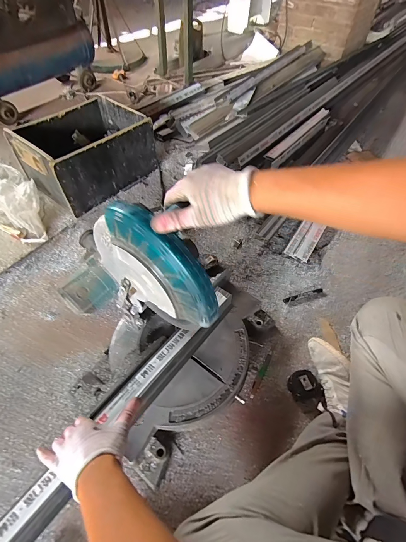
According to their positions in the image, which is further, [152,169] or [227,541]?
[152,169]

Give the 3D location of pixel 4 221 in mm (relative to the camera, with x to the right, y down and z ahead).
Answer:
(-745, -184, 1071)

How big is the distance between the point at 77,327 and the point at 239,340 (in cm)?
45.8

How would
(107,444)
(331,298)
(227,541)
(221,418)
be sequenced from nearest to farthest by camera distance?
(227,541), (107,444), (221,418), (331,298)

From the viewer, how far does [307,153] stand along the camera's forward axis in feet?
4.38

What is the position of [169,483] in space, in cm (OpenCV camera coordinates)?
(-6.8, 43.9, 58.1)

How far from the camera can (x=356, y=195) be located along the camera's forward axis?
1.030 ft

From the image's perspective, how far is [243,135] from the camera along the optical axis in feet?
3.94

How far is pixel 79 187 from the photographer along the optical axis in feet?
3.35

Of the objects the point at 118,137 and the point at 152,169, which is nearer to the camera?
the point at 118,137

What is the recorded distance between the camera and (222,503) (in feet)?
1.42

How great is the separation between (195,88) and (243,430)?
1.61 m

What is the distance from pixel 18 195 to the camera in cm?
106.2

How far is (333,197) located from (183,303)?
0.25 metres

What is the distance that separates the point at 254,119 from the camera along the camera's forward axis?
1.30 meters

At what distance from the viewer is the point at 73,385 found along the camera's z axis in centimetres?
68.3

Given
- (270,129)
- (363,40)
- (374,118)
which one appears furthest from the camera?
(363,40)

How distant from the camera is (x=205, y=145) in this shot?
1.20m

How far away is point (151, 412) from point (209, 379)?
0.14m

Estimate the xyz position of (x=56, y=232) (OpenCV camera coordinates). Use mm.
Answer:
(-528, -137, 1023)

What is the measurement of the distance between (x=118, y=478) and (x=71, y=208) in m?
0.93

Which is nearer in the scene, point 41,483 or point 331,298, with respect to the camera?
point 41,483

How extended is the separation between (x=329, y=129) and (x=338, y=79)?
1.595 ft
